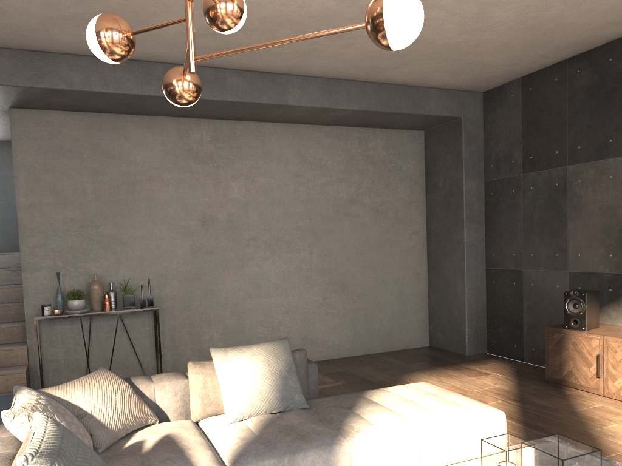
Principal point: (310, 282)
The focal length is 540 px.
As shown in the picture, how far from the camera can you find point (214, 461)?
2.63m

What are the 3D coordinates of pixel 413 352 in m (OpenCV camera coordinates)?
(1.26, 0.87, 6.60)

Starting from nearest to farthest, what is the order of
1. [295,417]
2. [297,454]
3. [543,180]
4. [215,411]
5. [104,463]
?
[104,463] → [297,454] → [295,417] → [215,411] → [543,180]

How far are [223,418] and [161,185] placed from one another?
123 inches

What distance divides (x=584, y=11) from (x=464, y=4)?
3.24ft

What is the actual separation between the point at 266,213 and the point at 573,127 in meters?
3.21

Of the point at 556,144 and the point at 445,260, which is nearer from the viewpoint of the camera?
the point at 556,144

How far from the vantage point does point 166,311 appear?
5630 mm

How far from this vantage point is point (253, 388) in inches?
126

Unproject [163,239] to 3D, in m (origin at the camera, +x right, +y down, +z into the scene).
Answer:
(-1.53, -0.45, 5.59)

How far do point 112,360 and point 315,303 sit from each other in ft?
7.56

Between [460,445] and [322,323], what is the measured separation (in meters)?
3.37

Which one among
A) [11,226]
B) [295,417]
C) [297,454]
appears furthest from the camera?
[11,226]

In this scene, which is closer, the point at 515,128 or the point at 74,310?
the point at 74,310

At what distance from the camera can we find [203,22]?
3.98 meters

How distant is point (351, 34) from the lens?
14.1 ft

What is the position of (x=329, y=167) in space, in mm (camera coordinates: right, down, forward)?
(217, -1341, 6285)

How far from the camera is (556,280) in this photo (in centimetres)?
540

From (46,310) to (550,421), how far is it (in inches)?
174

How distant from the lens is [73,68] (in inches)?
177

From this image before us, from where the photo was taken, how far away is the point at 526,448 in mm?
2085

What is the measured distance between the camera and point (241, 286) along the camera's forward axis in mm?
5938

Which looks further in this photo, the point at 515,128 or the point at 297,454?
the point at 515,128
